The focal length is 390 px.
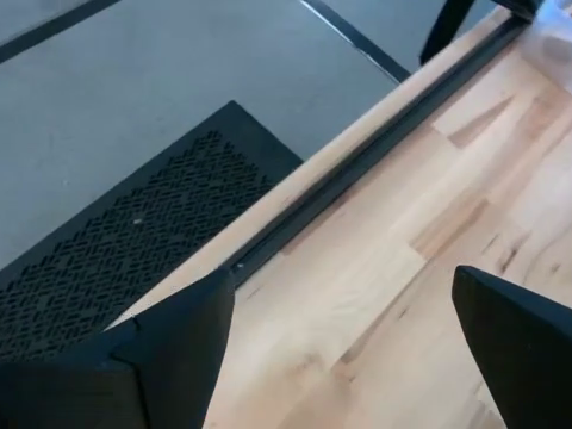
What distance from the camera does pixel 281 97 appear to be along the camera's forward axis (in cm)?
144.9

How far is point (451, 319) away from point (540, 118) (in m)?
0.25

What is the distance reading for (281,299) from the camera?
1.022 feet

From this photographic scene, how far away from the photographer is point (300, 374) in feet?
0.95

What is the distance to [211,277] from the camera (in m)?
0.10

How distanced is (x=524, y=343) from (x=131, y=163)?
4.538 ft

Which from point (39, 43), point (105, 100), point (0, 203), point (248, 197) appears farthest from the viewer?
point (39, 43)

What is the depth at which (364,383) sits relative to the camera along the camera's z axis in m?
0.29

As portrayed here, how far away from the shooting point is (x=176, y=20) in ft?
5.19

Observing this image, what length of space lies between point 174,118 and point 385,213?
3.961ft

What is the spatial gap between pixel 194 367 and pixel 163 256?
55.1 centimetres

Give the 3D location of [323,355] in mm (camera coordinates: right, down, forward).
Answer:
(29, 109, 296)

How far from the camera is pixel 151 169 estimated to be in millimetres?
659

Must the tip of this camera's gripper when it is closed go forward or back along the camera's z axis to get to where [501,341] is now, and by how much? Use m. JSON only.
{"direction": "back", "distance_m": 0.028}

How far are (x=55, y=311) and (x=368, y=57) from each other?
1.42 metres

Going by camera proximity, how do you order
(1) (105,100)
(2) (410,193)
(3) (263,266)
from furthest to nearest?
(1) (105,100), (2) (410,193), (3) (263,266)

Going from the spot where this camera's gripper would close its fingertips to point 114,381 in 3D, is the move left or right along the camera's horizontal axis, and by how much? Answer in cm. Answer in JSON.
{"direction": "left", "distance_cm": 4.0}

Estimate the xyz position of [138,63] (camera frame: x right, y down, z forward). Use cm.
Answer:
(-55.4, -56.9, 149.1)

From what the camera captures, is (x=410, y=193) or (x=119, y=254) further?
(x=119, y=254)

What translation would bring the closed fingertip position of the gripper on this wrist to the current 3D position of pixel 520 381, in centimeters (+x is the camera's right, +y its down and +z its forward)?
(3.1, 1.4, -3.3)

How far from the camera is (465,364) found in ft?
0.97

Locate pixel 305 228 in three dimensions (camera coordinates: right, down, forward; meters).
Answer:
(0.018, 0.012, 0.336)

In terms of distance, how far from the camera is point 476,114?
0.39 m

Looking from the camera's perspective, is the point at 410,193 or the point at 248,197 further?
the point at 248,197

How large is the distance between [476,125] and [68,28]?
168.7cm

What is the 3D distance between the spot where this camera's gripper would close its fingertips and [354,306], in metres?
0.21

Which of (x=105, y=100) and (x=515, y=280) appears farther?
(x=105, y=100)
